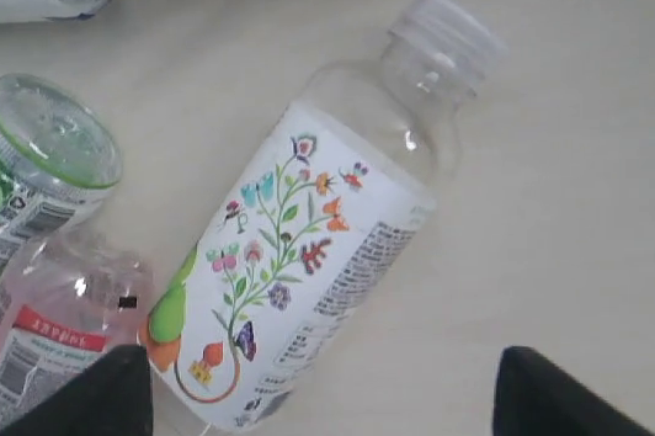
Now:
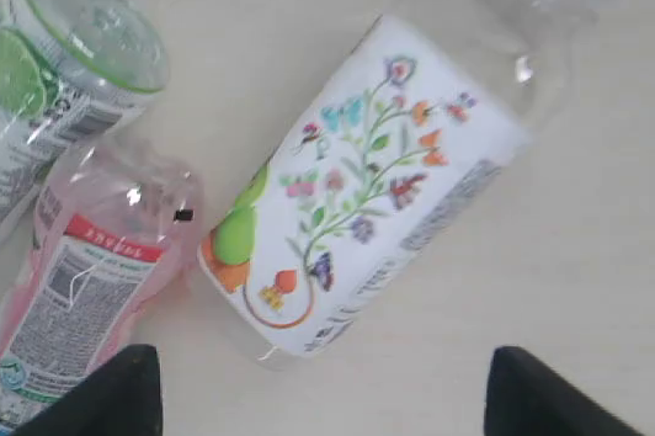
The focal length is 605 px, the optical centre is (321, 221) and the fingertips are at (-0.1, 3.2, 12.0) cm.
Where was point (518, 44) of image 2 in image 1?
[407, 120]
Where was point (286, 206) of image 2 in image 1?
[212, 280]
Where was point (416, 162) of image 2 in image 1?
[322, 229]
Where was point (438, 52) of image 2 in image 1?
[334, 129]
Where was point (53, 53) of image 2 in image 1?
[8, 156]
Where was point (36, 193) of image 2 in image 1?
out of view
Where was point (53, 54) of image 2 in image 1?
[8, 157]
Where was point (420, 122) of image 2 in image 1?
[323, 191]
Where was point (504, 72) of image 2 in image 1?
[395, 143]
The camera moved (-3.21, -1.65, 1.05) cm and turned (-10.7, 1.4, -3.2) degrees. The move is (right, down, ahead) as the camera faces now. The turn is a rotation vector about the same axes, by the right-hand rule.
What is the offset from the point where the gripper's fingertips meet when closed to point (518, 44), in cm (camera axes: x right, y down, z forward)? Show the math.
Match in image 1: (407, 120)
Lens distortion: small
With the camera's turn undone = (407, 120) rotated by (10.7, -1.4, 3.2) degrees = (405, 4)
Shift in x = 405 - 518 = -113 px
Pixels from centre = 405 - 321 = 84 px
Depth = (focal length × move right - pixels from centre × move ahead) / shift = (605 × (-3.21) - 84 × 1.05) / (-113) = (-1942.05 - 88.2) / (-113) = -2030.25 / (-113) = 18.0 cm
Right of the camera = (x - centre x) × depth / focal length = (518 - 321) × 18.0 / 605 = 5.9 cm
Down from the camera = (y - centre y) × depth / focal length = (44 - 221) × 18.0 / 605 = -5.3 cm
From the fingertips = (right, down, depth) - fingertips = (5.9, -5.3, 18.0) - (-0.1, 3.2, 12.0) = (6.0, -8.5, 6.0) cm
Would closing now pinch that exact spot? no
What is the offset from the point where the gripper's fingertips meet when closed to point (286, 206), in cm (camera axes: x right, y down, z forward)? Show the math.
Match in image 1: (212, 280)
Lens distortion: small
With the camera's turn undone = (212, 280) rotated by (10.7, -1.4, 3.2) degrees = (197, 160)
Shift in x = 197 - 286 = -89 px
Pixels from centre = 197 - 321 = -124 px
Depth = (focal length × move right - pixels from centre × move ahead) / shift = (605 × (-3.21) - (-124) × 1.05) / (-89) = (-1942.05 - (-130.2)) / (-89) = -1811.85 / (-89) = 20.4 cm
Right of the camera = (x - centre x) × depth / focal length = (286 - 321) × 20.4 / 605 = -1.2 cm
Down from the camera = (y - centre y) × depth / focal length = (206 - 221) × 20.4 / 605 = -0.5 cm
From the fingertips = (right, down, depth) - fingertips = (-1.2, -0.5, 20.4) - (-0.1, 3.2, 12.0) = (-1.1, -3.7, 8.4) cm
Would closing now pinch that exact spot? no
